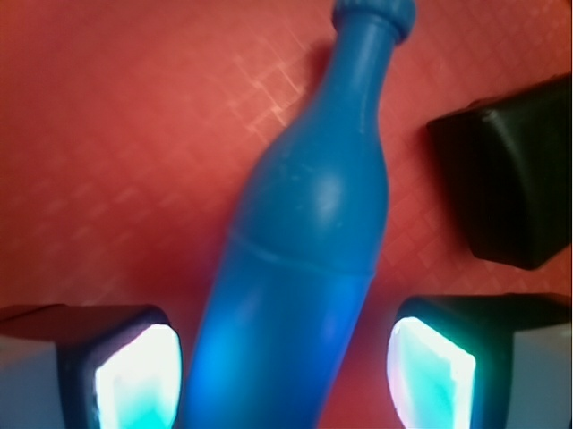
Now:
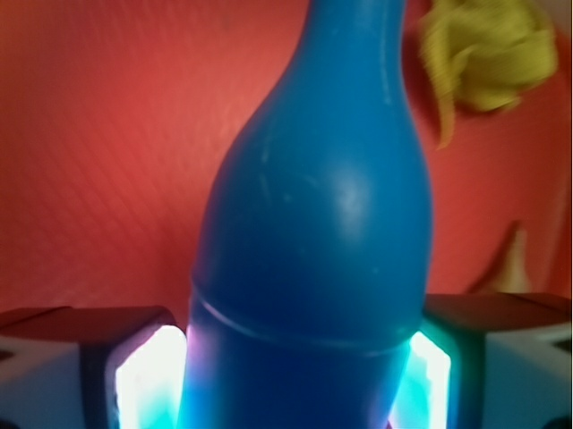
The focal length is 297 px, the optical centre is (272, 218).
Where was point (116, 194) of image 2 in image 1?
[91, 77]
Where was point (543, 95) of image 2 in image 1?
out of view
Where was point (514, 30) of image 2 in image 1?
out of view
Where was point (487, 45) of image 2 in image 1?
out of view
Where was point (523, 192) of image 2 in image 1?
out of view
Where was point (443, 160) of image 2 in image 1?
out of view
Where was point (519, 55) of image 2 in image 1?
out of view
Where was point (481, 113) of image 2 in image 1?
out of view
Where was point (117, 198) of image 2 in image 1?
[94, 85]
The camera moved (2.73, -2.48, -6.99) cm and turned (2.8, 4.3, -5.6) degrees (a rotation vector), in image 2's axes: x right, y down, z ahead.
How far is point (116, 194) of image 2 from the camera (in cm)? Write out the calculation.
In image 1: (91, 77)
Lens distortion: too large to triangulate
Depth by eye: about 13.8 cm
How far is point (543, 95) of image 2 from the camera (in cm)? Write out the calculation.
In image 1: out of view, so can't triangulate
Depth by eye: about 17.4 cm
